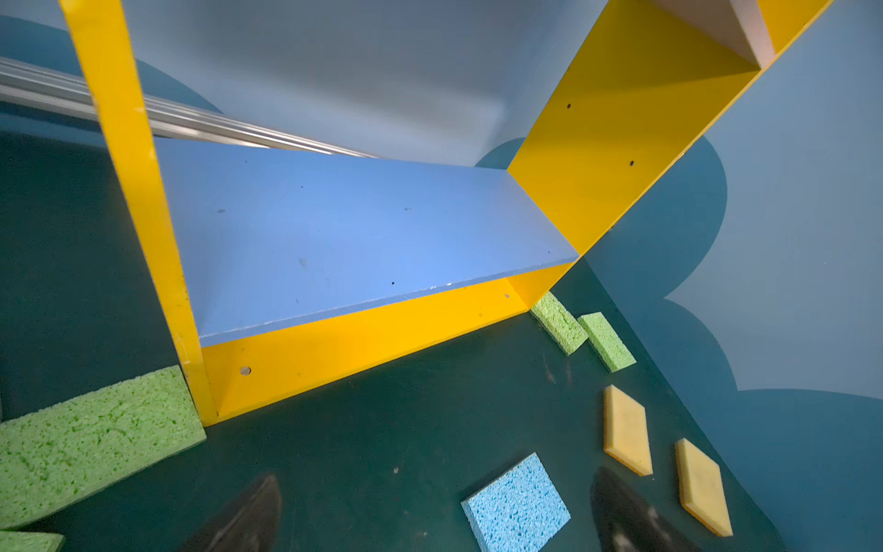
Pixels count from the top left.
Query: need to line up on the central blue sponge at pixel (516,512), how much each way
Result: Translate 9.4 centimetres right and 25.9 centimetres down.
Query: How far is the outer green sponge at pixel (78,445) from where the fingertips are?
Result: It's 30.5 centimetres.
Query: Operator question: is the blue board at pixel (311,236) to the gripper's left in this view?
Result: Yes.
